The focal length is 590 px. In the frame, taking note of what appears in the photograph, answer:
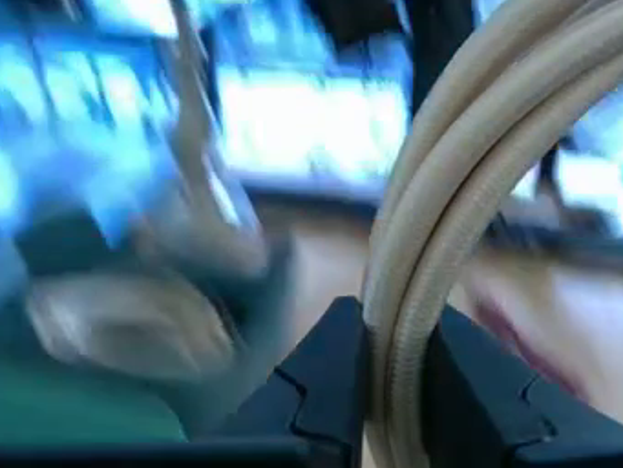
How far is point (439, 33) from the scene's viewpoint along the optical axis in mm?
315

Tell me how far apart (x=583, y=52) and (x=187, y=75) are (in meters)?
0.594

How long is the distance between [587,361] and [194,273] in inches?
16.26

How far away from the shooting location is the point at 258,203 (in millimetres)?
824

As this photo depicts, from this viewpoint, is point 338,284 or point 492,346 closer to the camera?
point 492,346

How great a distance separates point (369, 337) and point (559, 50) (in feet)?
0.165

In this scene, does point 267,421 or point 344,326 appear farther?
point 344,326

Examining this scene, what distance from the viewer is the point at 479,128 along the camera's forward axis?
8.4cm

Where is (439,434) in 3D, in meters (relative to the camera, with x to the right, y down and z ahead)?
(0.018, 0.029, 0.085)

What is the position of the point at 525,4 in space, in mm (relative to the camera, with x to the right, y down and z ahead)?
(31, -33, 82)

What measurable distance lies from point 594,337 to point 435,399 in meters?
0.610

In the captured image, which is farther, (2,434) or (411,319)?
(2,434)

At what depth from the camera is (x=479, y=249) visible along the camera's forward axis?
2.458 ft

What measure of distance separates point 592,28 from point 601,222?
766 mm

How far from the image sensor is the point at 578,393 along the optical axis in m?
0.553

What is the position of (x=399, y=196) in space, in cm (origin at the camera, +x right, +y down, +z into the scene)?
(1.4, -0.6, 9.3)

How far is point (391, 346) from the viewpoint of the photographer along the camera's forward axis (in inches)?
3.65

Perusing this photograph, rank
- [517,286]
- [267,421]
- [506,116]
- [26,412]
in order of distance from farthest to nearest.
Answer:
1. [517,286]
2. [26,412]
3. [506,116]
4. [267,421]

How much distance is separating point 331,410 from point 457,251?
0.034 m

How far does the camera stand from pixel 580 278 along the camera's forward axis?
70.6 cm

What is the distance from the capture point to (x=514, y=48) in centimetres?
8.4

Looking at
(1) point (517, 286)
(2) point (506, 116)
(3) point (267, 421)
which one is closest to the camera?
(3) point (267, 421)

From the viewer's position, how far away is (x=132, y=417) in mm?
385
